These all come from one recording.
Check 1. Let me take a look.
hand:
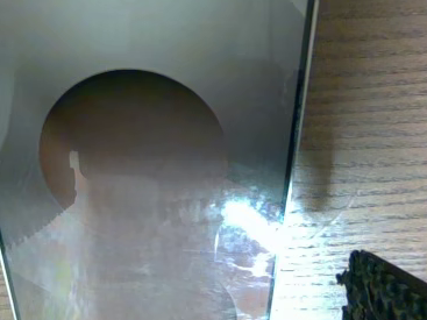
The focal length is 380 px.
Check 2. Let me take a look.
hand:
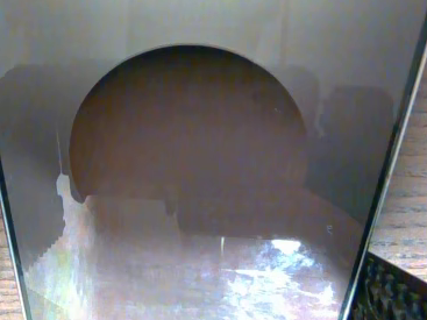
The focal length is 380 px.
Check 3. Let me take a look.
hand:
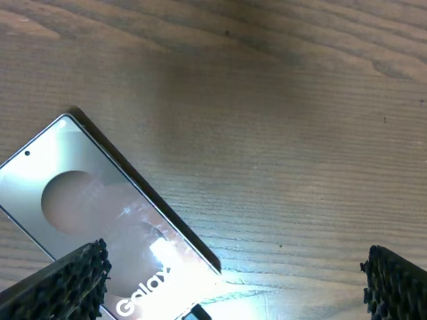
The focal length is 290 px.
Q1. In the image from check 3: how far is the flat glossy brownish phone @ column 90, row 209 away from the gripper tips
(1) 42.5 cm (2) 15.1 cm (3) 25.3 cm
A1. (2) 15.1 cm

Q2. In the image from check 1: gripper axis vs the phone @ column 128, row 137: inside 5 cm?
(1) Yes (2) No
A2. (1) Yes

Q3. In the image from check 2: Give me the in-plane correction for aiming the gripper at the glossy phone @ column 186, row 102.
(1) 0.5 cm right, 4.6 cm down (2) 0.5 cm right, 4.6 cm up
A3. (2) 0.5 cm right, 4.6 cm up

